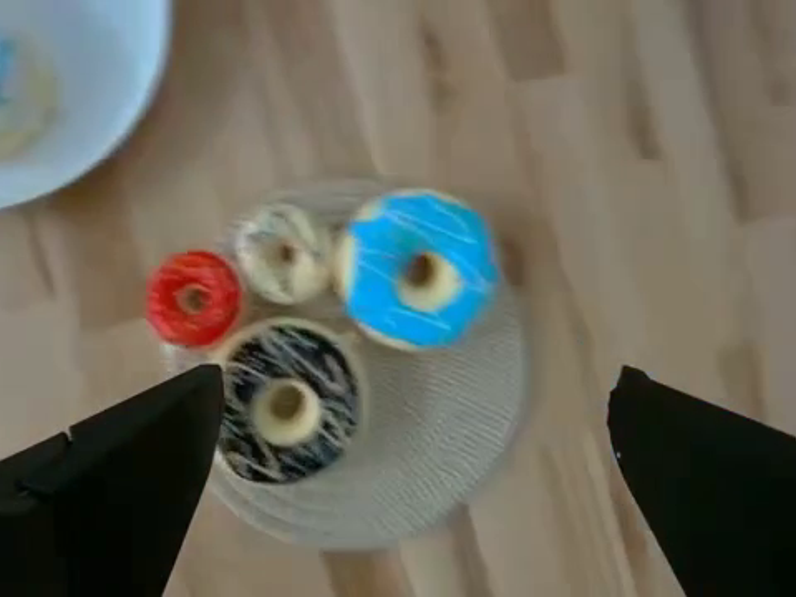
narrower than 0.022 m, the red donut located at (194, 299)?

nope

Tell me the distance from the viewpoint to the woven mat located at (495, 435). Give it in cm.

Its depth is about 30.2 cm.

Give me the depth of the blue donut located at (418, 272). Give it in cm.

That's 26.4 cm.

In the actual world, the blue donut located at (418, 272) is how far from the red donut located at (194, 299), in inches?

roughly 4.2 in

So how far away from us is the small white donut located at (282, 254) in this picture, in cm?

Maybe 26.1 cm.

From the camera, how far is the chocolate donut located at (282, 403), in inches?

Maybe 10.0 in.

